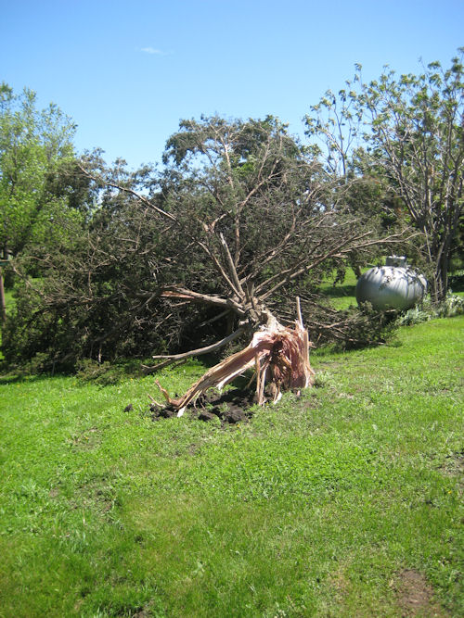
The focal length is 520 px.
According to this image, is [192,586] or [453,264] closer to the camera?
[192,586]

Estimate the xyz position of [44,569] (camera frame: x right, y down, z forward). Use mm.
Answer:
(-1251, 1735, 3473)

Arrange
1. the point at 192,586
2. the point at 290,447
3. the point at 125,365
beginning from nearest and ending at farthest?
the point at 192,586 → the point at 290,447 → the point at 125,365

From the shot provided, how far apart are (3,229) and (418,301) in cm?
1170

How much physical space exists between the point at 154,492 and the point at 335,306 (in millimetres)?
7870

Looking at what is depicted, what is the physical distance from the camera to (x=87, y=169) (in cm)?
937

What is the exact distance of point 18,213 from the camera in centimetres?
1540

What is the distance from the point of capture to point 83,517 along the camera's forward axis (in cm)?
400

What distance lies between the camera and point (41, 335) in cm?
959

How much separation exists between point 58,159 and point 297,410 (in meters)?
17.2

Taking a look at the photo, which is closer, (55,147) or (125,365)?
(125,365)

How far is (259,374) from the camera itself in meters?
6.34

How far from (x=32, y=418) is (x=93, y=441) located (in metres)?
1.52

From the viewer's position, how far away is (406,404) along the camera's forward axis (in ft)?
18.8

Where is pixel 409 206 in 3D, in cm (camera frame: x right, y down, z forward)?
(458, -266, 1346)

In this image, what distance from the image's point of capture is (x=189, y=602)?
10.1ft

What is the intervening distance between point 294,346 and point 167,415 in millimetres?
1824

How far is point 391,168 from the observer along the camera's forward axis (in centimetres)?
1373

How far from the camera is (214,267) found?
30.2 ft

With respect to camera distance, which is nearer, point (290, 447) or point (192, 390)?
point (290, 447)

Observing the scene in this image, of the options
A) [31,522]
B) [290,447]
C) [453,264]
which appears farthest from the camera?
[453,264]

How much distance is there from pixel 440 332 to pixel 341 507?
7.17m

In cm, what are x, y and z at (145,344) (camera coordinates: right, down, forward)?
(-165, 67, 992)
